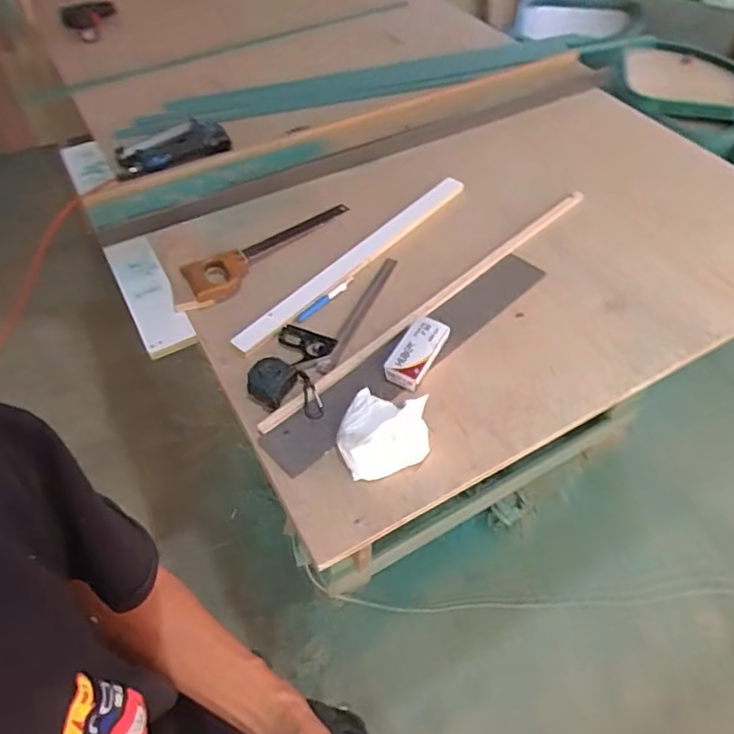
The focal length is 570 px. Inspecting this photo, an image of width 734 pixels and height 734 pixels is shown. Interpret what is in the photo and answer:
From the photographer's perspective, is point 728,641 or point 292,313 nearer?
point 292,313

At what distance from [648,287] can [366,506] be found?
0.656m

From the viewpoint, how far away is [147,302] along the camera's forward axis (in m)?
1.042

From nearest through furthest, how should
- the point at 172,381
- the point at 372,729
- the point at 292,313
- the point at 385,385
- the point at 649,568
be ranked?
the point at 385,385, the point at 292,313, the point at 372,729, the point at 649,568, the point at 172,381

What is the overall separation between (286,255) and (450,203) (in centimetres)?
35.3

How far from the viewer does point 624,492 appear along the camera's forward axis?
1596 millimetres

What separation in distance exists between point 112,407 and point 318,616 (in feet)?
2.882

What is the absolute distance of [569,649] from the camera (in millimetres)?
1390

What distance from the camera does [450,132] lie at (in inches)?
53.07

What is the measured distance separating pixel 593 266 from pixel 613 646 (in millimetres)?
954

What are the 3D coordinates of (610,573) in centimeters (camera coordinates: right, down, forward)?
(64.2, 54.4, 149.1)

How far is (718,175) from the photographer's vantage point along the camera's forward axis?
120.8cm

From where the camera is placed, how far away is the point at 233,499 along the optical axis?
1.610m

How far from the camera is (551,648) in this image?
54.87 inches

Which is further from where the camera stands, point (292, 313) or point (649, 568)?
point (649, 568)

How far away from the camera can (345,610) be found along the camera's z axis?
56.72 inches

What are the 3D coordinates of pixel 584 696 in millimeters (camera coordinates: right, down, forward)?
(510, 772, 1329)

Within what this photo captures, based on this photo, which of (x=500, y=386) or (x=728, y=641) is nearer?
(x=500, y=386)

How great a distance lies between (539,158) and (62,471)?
47.77 inches

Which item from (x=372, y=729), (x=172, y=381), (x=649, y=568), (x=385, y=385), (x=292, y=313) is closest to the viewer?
(x=385, y=385)

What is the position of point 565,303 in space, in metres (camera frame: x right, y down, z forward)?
(0.348, -0.111, 0.994)

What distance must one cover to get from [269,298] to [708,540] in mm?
1354

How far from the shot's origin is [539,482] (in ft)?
5.290
